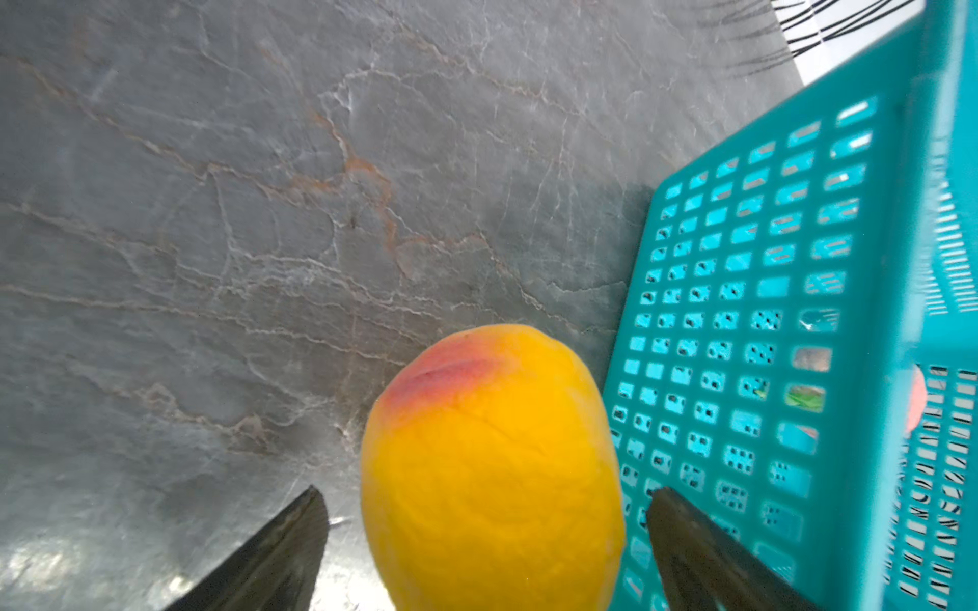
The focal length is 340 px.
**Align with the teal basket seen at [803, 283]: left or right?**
right

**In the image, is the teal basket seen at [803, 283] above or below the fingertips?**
above

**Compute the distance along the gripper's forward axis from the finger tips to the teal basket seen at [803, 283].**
roughly 2.7 centimetres

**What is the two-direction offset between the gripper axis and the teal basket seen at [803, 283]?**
right: 9.0 centimetres, up: 5.0 centimetres

